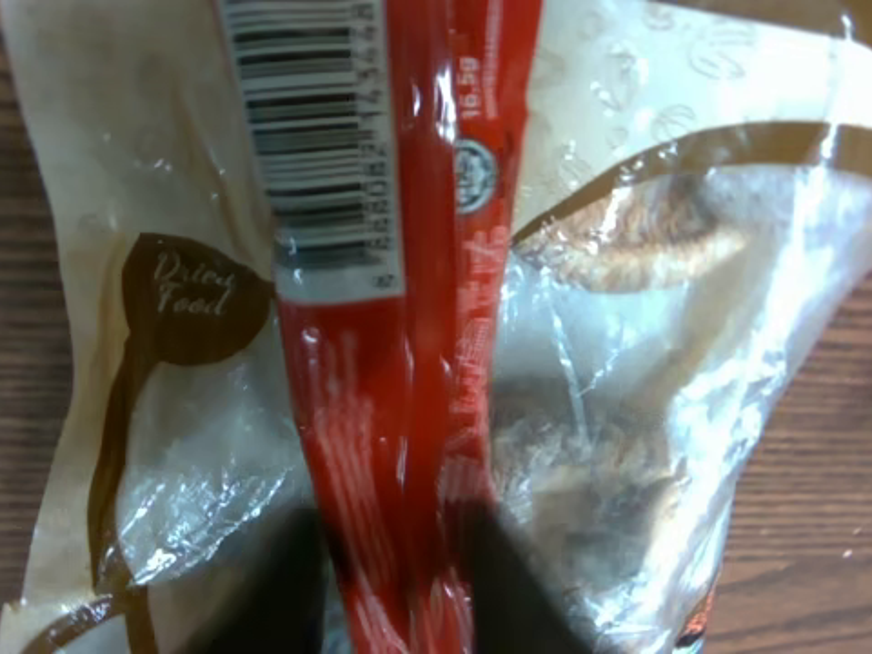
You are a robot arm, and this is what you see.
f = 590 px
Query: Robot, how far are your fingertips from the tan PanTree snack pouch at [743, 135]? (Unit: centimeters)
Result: 8.9
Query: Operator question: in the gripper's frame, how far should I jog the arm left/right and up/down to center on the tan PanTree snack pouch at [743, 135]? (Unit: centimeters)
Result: 6.0 to the right; 5.8 up
